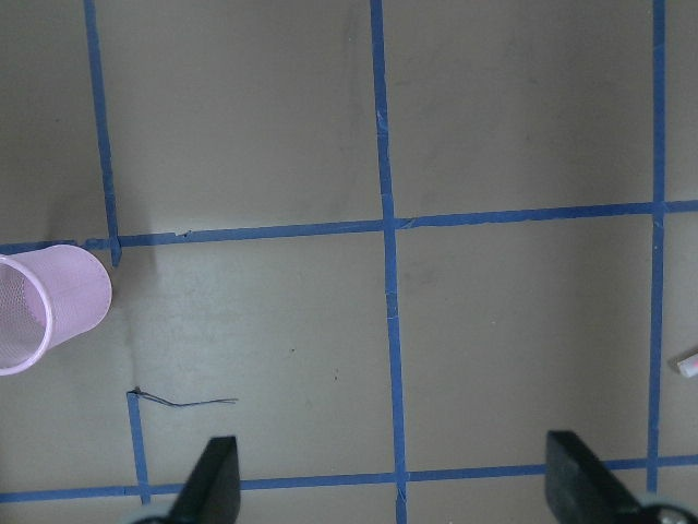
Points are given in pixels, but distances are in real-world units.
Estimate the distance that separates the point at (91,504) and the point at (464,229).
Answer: Around 44.2 centimetres
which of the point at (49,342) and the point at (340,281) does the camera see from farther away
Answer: The point at (340,281)
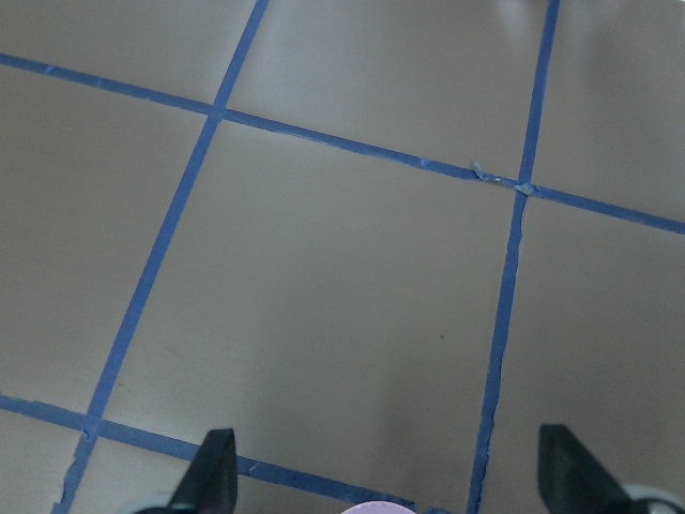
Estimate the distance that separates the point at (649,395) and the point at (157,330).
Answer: Around 33.1 centimetres
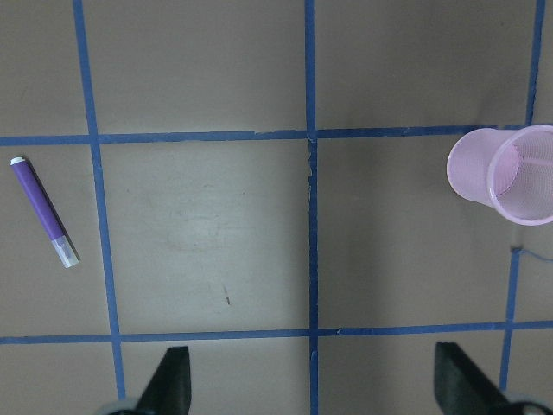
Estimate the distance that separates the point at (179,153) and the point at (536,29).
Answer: Around 40.8 centimetres
